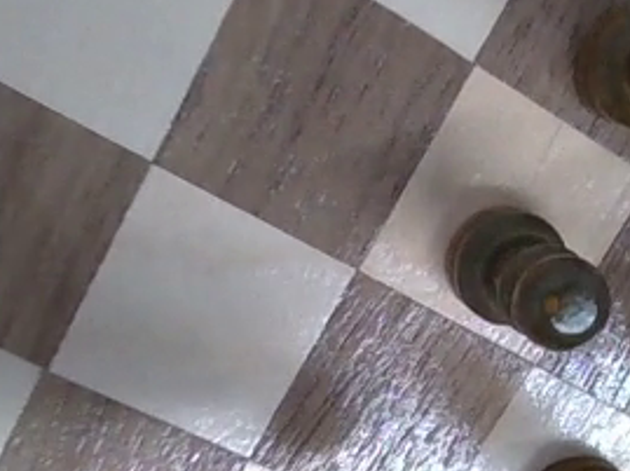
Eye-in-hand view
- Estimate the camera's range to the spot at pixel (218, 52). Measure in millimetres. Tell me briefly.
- The distance between the lens and the spot at pixel (218, 52) is 116 mm.
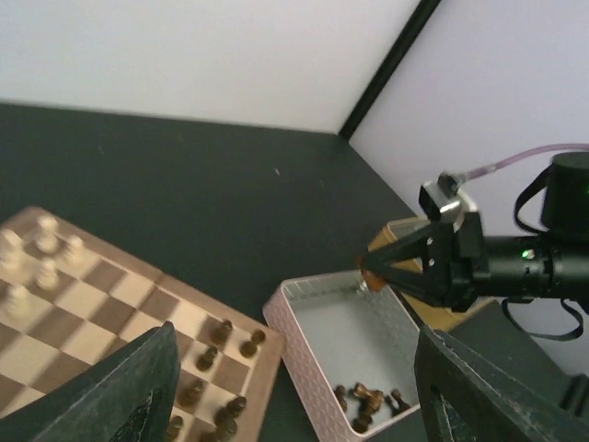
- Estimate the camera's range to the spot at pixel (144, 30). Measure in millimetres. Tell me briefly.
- The distance between the lens and the spot at pixel (144, 30) is 526 mm.
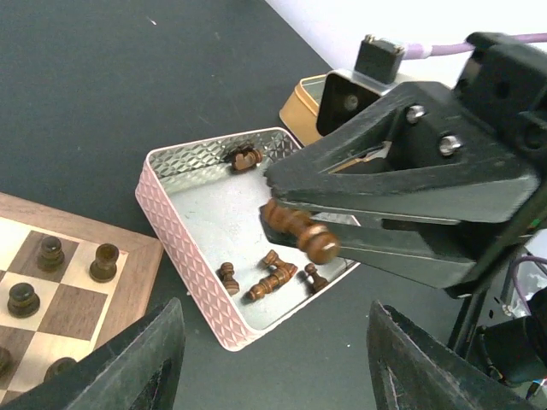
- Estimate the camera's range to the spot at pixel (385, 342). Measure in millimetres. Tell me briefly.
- The distance between the lens and the spot at pixel (385, 342) is 80 mm.
